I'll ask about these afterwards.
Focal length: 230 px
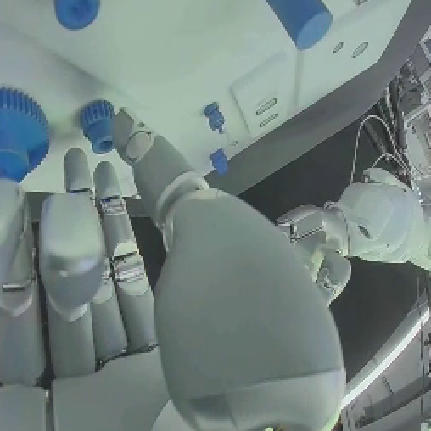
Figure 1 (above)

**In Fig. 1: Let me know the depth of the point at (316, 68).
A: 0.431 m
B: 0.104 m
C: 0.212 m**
C

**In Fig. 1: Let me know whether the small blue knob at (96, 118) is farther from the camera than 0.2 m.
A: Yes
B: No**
B

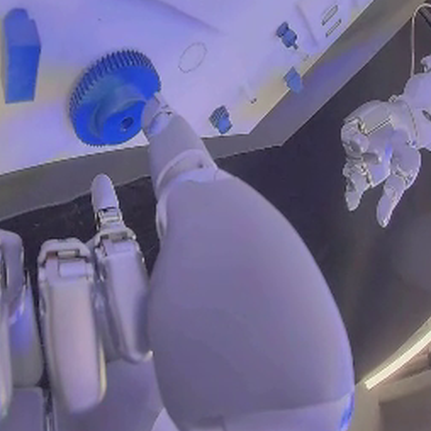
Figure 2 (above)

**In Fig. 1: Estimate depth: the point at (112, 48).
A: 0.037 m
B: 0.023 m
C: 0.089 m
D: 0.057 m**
C

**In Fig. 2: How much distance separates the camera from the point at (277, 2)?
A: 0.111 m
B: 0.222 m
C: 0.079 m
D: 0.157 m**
D

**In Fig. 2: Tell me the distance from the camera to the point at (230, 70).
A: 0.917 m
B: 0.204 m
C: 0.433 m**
B

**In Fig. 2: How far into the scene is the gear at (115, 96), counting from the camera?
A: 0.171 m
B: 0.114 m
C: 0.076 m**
B

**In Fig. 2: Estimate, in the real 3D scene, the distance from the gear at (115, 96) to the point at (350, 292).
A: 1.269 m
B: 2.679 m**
A

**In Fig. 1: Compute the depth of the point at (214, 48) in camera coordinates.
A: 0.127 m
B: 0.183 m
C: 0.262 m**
A

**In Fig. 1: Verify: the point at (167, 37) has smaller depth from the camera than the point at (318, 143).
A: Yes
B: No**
A

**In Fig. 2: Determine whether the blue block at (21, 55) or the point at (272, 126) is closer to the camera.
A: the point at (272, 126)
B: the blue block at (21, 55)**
B

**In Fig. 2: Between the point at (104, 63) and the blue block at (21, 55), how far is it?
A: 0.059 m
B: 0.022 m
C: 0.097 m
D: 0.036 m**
A

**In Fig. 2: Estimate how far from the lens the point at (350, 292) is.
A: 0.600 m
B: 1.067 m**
B

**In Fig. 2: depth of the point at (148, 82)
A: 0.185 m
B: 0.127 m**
B

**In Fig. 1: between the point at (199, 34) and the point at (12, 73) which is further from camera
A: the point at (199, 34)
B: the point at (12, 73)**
A

